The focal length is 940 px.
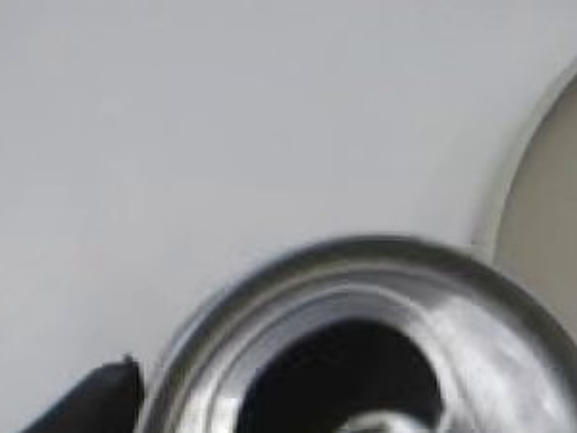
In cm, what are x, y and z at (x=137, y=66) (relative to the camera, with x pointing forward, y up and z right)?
(25.2, 4.0, -4.0)

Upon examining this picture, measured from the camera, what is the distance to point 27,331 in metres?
0.231

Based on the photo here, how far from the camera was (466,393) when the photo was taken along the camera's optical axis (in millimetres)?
102

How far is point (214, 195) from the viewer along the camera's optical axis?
0.803ft

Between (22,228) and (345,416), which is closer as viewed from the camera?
(345,416)

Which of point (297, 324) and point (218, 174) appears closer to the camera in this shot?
point (297, 324)

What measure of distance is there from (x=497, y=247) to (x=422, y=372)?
0.133 metres

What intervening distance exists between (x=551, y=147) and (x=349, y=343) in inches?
6.06

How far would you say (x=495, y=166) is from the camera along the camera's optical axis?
0.255 metres

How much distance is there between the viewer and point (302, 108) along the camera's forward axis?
25.3 cm

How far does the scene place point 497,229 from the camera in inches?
9.12

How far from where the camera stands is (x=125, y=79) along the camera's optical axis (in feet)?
0.821

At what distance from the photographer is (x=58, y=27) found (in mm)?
252

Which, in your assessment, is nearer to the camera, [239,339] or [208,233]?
[239,339]

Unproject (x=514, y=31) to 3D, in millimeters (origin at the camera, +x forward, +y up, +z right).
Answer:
(267, 53, 65)

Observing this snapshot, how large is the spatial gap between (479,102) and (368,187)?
41mm

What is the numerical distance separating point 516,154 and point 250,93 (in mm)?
72

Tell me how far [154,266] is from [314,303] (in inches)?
5.39

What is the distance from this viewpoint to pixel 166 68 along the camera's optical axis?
0.829ft

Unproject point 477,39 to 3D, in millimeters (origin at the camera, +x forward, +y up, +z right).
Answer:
(265, 50, 54)

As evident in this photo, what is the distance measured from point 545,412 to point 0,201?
6.72 inches
